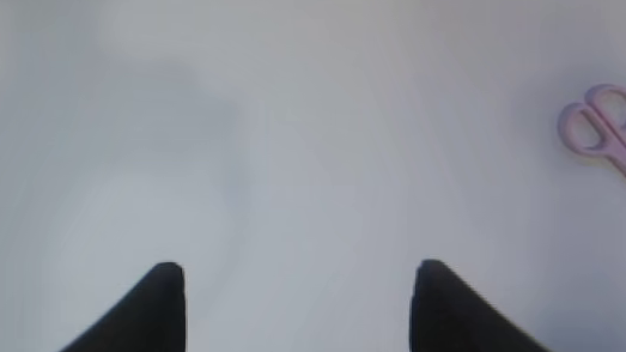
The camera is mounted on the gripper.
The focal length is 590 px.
Need the left-right offset of the pink scissors seen at (x=619, y=145) wrt the fingertips.
right by 209 millimetres
Tell me the distance between the camera and the pink scissors seen at (x=619, y=145).
380 millimetres
